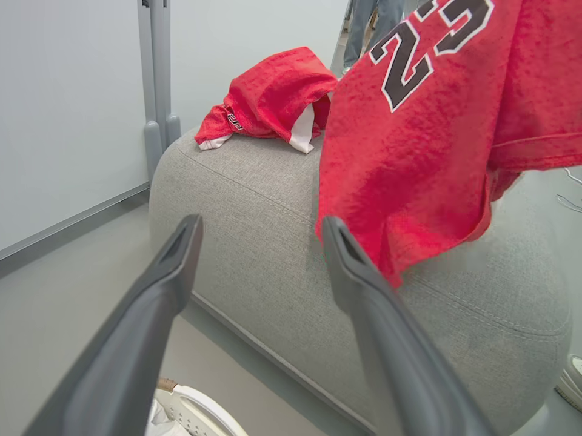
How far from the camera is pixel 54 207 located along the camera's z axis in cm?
52.8

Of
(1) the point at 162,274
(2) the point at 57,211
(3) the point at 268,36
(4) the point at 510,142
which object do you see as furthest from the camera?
(3) the point at 268,36

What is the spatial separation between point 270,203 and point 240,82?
0.598ft

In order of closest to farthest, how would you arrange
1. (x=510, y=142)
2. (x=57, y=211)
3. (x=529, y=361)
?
(x=510, y=142)
(x=529, y=361)
(x=57, y=211)

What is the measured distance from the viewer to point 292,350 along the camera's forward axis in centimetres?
39.4

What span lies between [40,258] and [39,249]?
28 mm

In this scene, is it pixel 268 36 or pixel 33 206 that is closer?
pixel 33 206

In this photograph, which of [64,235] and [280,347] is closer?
[280,347]

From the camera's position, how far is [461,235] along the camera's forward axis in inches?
9.06

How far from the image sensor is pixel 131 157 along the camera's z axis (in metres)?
0.640

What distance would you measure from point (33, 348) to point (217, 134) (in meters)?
0.469

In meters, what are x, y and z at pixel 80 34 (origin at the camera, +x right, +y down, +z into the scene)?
(-0.348, -0.307, 0.432)

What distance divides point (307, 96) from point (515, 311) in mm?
305

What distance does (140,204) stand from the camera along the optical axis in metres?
0.756

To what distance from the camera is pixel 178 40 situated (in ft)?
1.990

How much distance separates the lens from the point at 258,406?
0.469 metres

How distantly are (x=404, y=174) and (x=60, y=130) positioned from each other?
56.5cm

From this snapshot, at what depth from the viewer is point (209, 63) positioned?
2.355 feet

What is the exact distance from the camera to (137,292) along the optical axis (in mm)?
68

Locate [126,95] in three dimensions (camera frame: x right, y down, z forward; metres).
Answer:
(-0.335, -0.253, 0.557)

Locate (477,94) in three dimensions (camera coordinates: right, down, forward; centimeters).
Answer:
(12.4, -8.3, 20.6)

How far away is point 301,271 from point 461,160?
18.6cm

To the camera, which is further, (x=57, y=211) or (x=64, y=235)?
(x=64, y=235)
